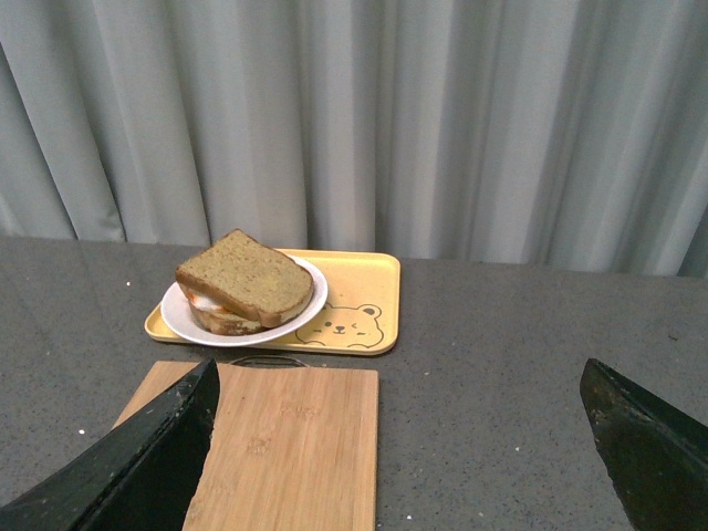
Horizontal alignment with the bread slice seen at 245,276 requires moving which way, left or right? Left.
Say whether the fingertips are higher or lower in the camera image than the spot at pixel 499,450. Higher.
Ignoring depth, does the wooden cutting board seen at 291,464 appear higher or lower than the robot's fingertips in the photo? Lower.
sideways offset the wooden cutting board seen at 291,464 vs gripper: Left 6.1cm.
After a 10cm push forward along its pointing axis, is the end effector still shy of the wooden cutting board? Yes.
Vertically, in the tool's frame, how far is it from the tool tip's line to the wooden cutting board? Down 25.5cm.
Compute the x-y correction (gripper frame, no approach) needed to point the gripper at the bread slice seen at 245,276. Left 13.9cm, down 19.6cm.
